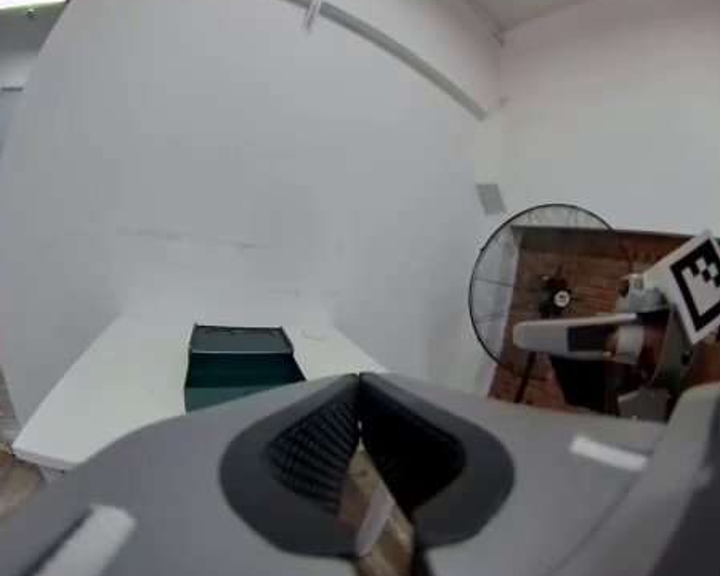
For the box near (238, 361) versus the surface at (400, 324), closer to the camera is the box near (238, 361).
Ranking the surface at (440, 209) and the surface at (321, 286) by depth, the farther comes out as the surface at (440, 209).
The range from the camera to the surface at (404, 334) is 127.1cm.
The camera is separated from the surface at (209, 334) by 53.6cm.
The distance from the camera to the surface at (291, 377) is 56.1cm.
The real-world distance between the box near (238, 361) and the surface at (400, 324) is approximately 87.7cm.
The surface at (374, 76) sits 85.6cm from the camera.
